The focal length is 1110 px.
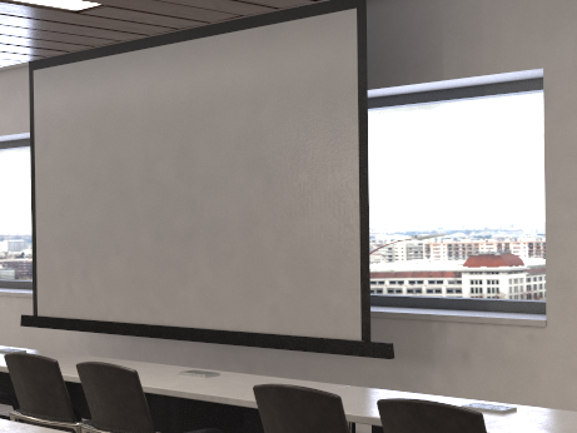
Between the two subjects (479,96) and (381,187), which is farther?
(381,187)

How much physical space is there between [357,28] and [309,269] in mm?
1451

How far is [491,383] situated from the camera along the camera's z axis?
668cm

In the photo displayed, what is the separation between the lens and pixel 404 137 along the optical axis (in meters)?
7.58

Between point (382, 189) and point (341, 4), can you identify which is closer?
point (341, 4)

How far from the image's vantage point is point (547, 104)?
21.2 feet

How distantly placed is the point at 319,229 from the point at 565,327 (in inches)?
58.5

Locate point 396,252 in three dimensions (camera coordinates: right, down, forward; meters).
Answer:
(0.72, 0.24, 7.63)

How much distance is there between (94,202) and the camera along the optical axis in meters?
8.07

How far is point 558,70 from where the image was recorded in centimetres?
640

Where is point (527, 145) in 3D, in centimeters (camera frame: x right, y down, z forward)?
(145, -43, 700)

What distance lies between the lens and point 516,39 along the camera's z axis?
21.6 ft

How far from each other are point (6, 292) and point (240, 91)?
3842 mm

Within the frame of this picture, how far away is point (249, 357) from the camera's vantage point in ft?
26.0

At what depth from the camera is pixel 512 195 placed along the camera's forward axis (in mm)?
7065

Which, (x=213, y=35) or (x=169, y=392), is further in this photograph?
(x=213, y=35)

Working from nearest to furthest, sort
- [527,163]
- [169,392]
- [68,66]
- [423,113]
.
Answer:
[169,392], [527,163], [423,113], [68,66]

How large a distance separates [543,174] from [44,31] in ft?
10.4

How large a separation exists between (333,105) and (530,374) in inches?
75.5

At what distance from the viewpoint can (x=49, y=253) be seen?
27.7 ft

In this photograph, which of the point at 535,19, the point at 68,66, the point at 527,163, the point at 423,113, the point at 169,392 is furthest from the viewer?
the point at 68,66

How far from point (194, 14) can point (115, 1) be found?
468mm

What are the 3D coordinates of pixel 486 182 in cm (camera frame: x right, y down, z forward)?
(124, -21, 718)
